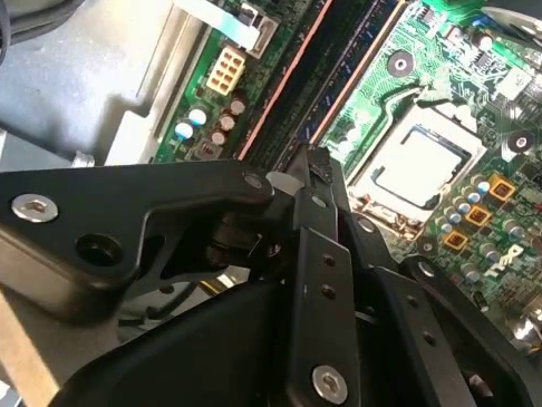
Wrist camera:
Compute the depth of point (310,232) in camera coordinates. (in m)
0.10 m from the camera.
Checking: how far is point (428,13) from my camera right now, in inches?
I'd estimate 7 in.
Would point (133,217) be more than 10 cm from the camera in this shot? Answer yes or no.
No
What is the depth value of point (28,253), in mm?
Roughly 66 mm.
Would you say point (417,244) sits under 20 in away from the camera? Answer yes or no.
Yes
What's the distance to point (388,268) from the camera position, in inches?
I'd say 4 in.
